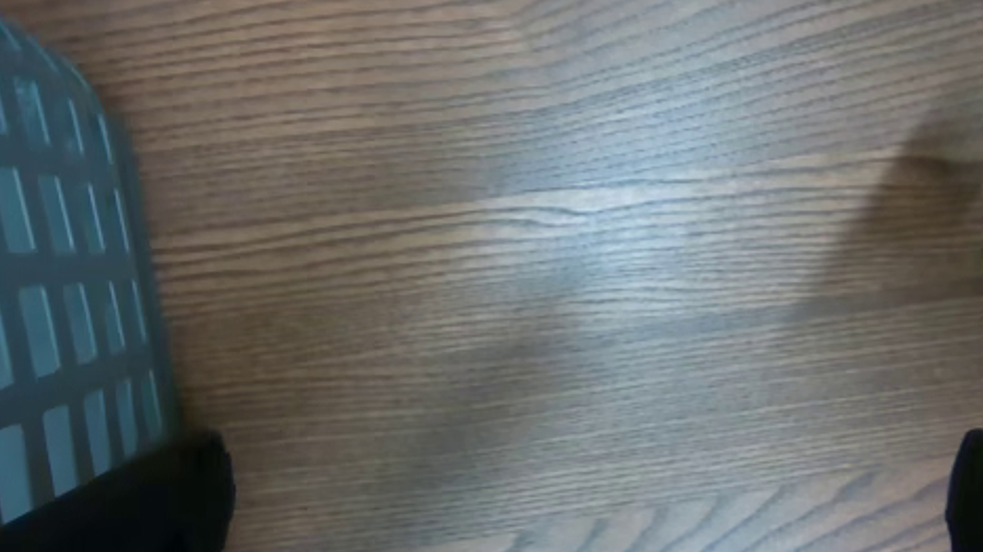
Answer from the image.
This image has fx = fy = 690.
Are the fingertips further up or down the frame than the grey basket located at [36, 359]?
Down
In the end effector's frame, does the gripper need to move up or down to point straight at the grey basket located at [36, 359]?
Down
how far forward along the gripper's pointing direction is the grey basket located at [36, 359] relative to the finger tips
9.0 centimeters
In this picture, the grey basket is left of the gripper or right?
Left
